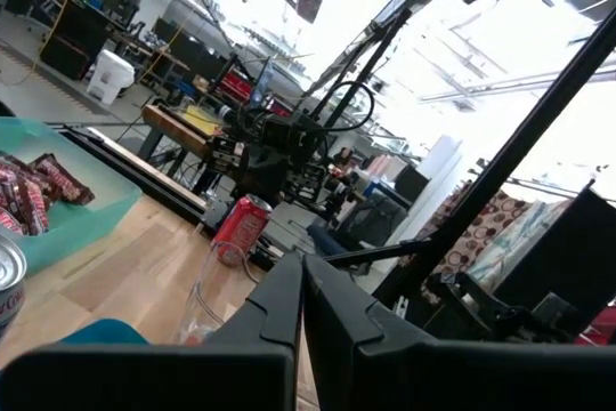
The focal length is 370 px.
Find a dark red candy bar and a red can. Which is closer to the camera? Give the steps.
Dark red candy bar: at (77, 193), depth: about 50.9 cm
Red can: at (246, 222), depth: about 63.4 cm
Comparison: 50.9 < 63.4
Closer: dark red candy bar
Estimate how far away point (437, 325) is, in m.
3.090
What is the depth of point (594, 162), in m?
3.507
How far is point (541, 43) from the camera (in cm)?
339.3
